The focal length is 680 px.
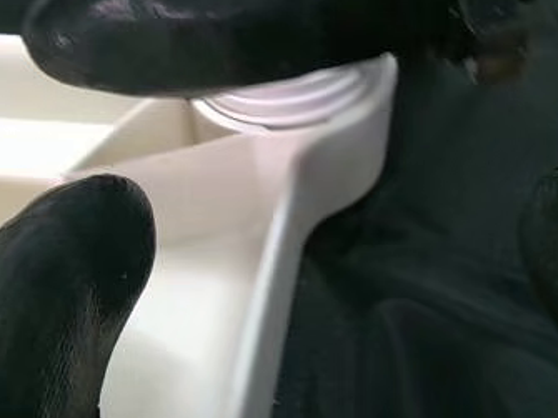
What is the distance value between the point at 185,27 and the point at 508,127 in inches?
5.96

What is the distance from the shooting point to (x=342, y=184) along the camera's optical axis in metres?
0.193

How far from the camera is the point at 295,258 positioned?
0.177 meters

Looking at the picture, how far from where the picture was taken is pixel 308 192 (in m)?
0.183

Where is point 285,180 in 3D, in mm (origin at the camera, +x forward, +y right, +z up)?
(175, 2, 7)

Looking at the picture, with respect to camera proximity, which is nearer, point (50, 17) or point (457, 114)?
point (50, 17)

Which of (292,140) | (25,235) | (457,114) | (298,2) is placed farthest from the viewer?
(457,114)

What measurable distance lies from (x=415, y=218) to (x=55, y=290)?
0.505 feet

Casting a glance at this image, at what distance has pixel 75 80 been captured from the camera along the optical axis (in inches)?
4.62

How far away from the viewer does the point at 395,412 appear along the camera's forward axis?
0.168 metres

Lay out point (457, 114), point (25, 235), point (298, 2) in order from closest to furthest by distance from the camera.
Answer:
point (25, 235) < point (298, 2) < point (457, 114)

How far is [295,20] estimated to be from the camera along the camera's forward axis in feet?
0.358

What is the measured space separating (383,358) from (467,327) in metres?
0.024

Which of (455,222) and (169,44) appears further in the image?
(455,222)

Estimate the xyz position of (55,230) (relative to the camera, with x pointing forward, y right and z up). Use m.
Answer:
(0.077, -0.025, -0.002)

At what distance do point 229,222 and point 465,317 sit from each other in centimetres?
6.8

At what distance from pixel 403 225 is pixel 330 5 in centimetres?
11.0

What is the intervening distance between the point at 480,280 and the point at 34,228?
0.470 feet

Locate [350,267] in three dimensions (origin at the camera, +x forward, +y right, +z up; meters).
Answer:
(0.200, 0.021, -0.017)

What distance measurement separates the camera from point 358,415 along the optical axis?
0.552 feet

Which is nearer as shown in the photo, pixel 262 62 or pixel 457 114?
pixel 262 62

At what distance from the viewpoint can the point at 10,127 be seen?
22.0 cm

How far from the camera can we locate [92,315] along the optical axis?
7.6cm
